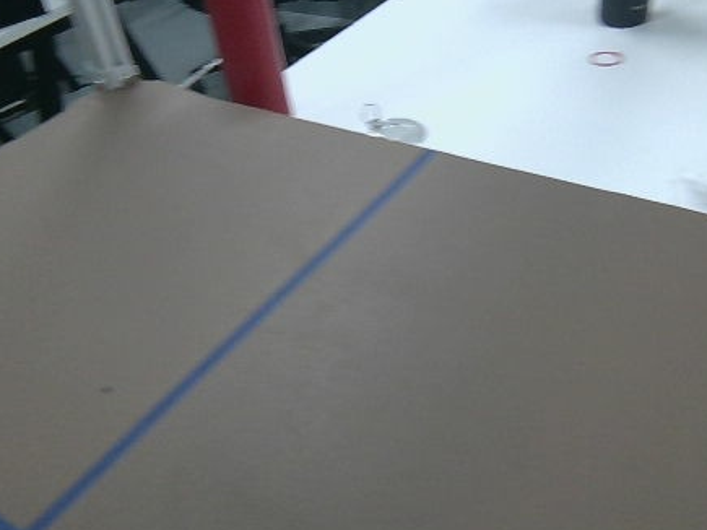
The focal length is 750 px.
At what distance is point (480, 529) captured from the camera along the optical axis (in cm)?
37.2

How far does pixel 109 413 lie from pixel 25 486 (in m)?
0.058

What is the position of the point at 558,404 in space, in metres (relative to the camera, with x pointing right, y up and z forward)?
(0.114, -0.078, 0.416)

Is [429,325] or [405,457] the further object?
[429,325]

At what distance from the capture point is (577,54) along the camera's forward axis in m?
0.914

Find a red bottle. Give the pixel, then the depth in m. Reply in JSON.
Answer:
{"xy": [247, 26], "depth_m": 0.714}

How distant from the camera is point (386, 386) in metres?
0.449

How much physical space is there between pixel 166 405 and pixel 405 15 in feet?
2.571

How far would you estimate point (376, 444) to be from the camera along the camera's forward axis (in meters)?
0.420

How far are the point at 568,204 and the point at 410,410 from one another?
212mm

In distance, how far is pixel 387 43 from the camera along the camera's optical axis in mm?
1020

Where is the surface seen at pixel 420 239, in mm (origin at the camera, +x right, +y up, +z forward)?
(48, 18, 545)

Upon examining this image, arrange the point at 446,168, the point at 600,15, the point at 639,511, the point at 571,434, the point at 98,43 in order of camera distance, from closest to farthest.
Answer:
1. the point at 639,511
2. the point at 571,434
3. the point at 446,168
4. the point at 98,43
5. the point at 600,15

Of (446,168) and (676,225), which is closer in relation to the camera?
(676,225)

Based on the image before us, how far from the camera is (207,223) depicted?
604 mm

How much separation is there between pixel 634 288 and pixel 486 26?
2.116ft

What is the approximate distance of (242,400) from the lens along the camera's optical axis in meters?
0.461

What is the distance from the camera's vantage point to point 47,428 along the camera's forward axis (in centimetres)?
47.1
